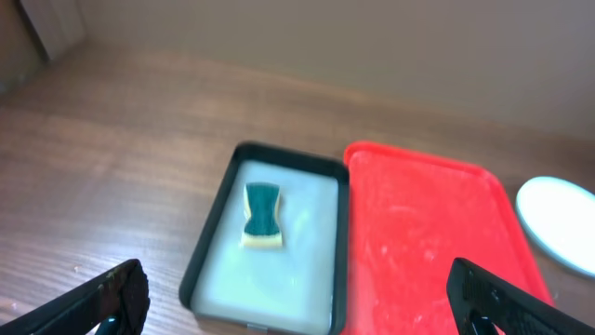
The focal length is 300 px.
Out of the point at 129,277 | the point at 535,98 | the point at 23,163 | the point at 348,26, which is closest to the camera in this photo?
the point at 129,277

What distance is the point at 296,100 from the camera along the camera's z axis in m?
0.659

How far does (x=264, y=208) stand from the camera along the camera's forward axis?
0.434 m

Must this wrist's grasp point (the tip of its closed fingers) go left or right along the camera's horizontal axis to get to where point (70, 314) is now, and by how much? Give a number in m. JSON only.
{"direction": "left", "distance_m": 0.048}

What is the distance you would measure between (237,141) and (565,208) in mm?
612

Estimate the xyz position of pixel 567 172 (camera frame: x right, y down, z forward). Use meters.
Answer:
(0.577, 0.010, 0.639)

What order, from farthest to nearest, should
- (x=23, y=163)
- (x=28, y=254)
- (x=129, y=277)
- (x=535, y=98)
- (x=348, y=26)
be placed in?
(x=535, y=98), (x=348, y=26), (x=23, y=163), (x=28, y=254), (x=129, y=277)

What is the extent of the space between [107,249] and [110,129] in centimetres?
23.1

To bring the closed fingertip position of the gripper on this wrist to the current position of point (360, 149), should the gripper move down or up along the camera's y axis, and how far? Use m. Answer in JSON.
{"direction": "up", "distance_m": 0.069}

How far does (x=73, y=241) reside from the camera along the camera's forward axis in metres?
0.381

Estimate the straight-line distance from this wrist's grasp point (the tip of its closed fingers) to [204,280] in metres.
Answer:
0.320

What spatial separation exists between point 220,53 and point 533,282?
0.730 meters

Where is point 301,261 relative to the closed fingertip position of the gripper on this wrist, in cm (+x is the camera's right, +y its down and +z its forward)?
(0.6, 9.3, 31.5)

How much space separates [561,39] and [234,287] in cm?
74.7

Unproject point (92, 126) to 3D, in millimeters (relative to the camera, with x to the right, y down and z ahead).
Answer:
(-354, -72, 515)

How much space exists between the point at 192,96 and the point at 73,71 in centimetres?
24.7

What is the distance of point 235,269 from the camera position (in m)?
0.389

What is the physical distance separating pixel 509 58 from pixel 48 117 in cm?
88.7

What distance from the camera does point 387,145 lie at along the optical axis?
23.07 inches

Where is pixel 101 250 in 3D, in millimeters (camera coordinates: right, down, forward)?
(-249, 105, 379)

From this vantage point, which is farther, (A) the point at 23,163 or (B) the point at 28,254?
(A) the point at 23,163

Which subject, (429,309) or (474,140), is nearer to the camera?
(429,309)

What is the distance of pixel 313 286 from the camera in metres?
0.391

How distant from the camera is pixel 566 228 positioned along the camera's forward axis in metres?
0.518

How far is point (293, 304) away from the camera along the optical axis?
371 millimetres

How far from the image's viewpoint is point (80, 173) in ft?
1.470

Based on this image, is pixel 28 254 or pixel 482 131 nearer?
pixel 28 254
